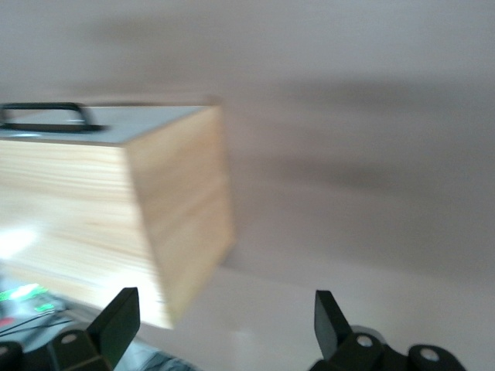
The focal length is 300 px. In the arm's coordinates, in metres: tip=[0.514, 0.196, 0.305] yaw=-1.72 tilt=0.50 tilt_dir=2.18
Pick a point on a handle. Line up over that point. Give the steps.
Handle: pixel (87, 125)
Where the gripper would land: (317, 142)
Error right in the picture: about -0.238 m
Error up in the picture: about 0.041 m
Picture right, in the arm's axes = (cos(yaw), sin(yaw)) = (cos(-1.72), sin(-1.72)) = (-0.149, -0.989)
Picture up, in the arm's axes = (-sin(yaw), cos(yaw)) = (0.989, -0.149)
Move = error right * picture right + error up * picture up = -0.238 * (-0.149, -0.989) + 0.041 * (0.989, -0.149) = (0.076, 0.229) m
Target = tip + move = (0.514, 0.196) + (0.076, 0.229) = (0.590, 0.425) m
Distance to move = sqrt(0.076^2 + 0.229^2) = 0.241 m
Already lined up (within 0.02 m)? 0.241 >= 0.02, so no
